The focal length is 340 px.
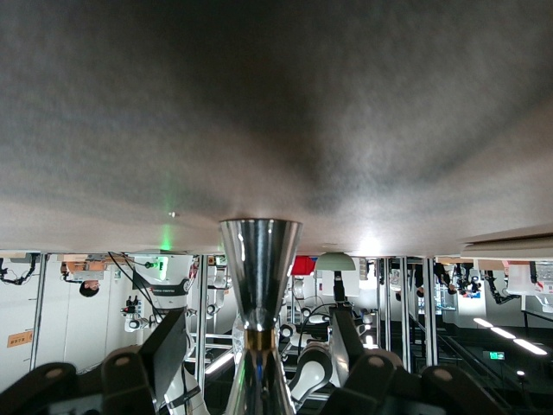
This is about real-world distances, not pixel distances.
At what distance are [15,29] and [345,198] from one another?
9.2 centimetres

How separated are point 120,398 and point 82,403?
2.6 cm

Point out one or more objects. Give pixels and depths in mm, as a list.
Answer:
- jigger [257, 285]: 147 mm

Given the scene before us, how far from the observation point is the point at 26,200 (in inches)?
4.62

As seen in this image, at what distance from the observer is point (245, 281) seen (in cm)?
14.9

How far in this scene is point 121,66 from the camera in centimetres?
3.6

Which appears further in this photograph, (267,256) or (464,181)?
(267,256)

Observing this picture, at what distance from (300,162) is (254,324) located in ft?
0.326

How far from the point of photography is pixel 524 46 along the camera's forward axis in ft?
0.105

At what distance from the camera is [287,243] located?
0.497ft

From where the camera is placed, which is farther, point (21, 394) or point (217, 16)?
point (21, 394)

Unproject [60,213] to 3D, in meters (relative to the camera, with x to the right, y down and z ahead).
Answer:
(-0.104, 0.001, 0.158)

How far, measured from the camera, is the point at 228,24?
3.0 centimetres

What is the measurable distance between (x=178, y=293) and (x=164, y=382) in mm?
1072

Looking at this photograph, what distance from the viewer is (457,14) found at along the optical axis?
0.093ft

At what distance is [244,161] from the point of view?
7.0 cm

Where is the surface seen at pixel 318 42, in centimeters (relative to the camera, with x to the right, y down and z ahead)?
(0.4, -1.6, 3.2)
